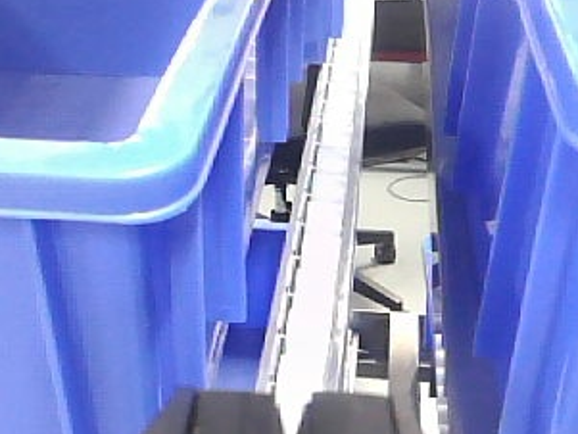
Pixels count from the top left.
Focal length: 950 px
[request] Is it more than 50 in from the camera to the spot near (x=321, y=219)? (Y/N)
[reply] N.
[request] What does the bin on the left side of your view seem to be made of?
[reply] It seems to be made of plastic.
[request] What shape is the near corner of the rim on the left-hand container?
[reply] The corner of the rim is rounded.
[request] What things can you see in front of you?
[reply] Blue bins, metal rails, part of an office chair, a cable on the floor, gripper fingertips
